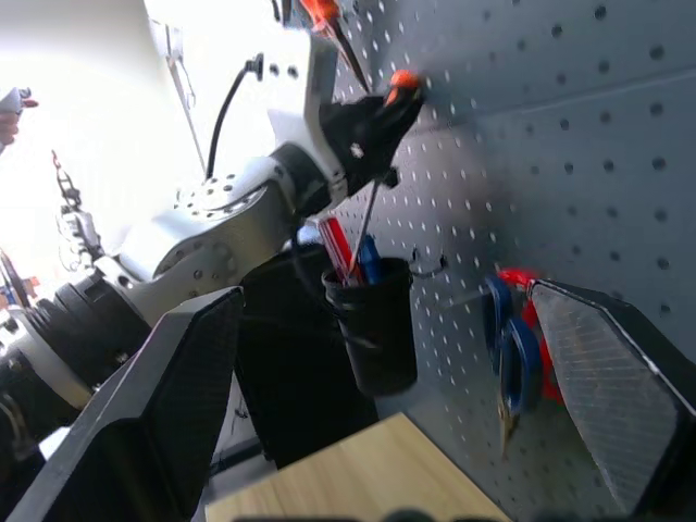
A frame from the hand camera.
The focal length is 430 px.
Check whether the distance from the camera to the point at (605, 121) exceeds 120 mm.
yes
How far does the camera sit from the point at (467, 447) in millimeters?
497
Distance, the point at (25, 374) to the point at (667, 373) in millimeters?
253
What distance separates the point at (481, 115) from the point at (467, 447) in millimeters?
383
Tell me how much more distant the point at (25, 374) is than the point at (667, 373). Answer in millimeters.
143
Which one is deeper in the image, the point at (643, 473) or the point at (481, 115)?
point at (481, 115)
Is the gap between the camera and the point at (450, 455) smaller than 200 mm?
no
